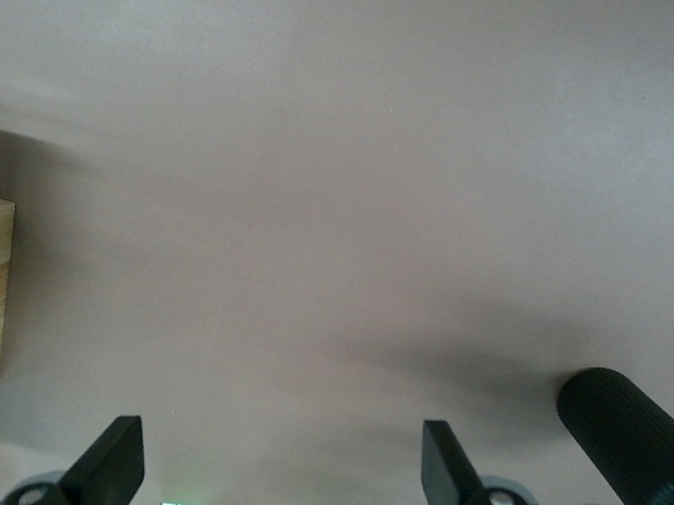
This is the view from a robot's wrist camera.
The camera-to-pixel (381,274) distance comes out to 56.8cm.
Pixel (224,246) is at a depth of 56.0cm.
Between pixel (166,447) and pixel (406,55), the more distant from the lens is pixel (166,447).
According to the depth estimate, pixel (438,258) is 56.3cm from the camera.
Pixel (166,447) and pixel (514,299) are 49.5cm apart.
